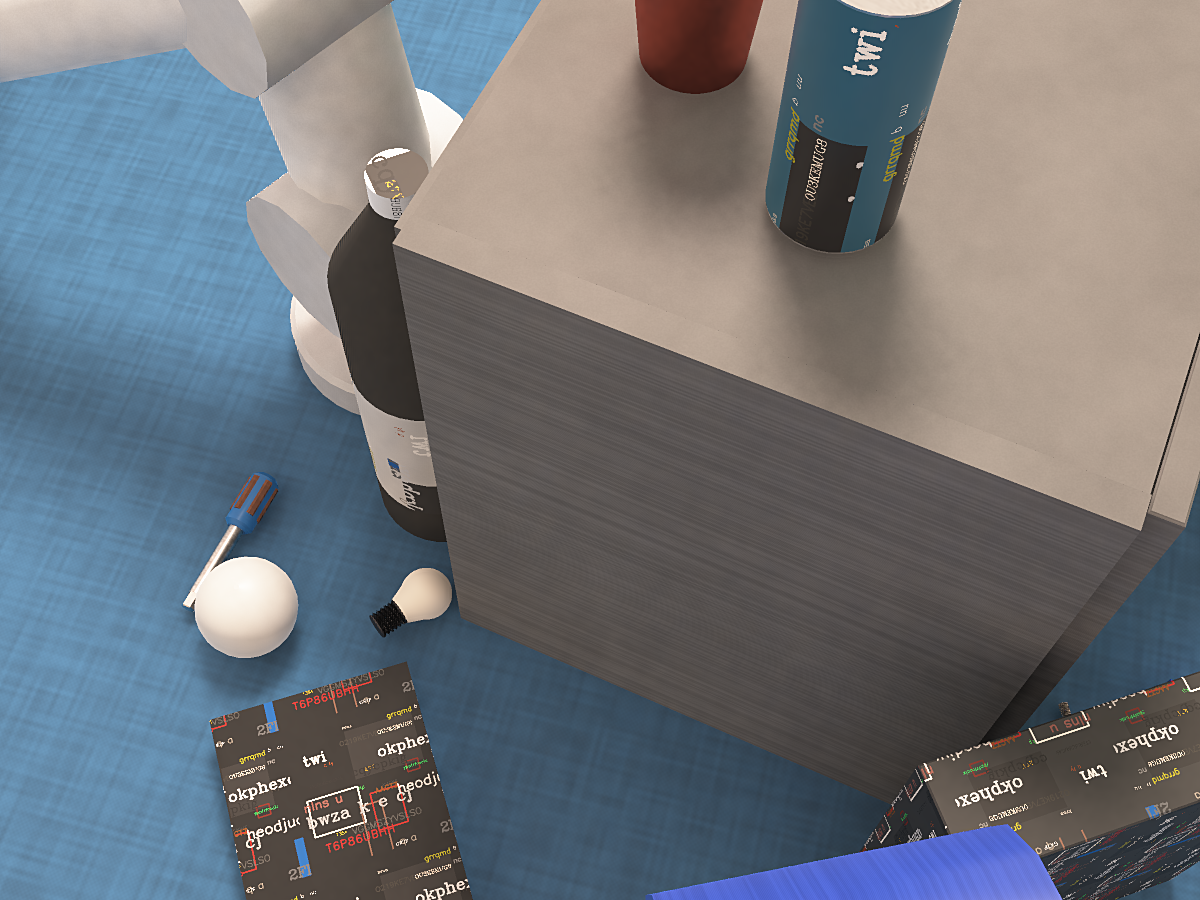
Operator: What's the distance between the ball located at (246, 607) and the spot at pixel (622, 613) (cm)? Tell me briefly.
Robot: About 22.6 cm.
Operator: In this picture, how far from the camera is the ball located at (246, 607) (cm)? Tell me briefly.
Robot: Depth: 86.0 cm.
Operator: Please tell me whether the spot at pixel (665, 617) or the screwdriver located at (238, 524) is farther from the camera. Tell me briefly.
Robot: My answer is the screwdriver located at (238, 524).
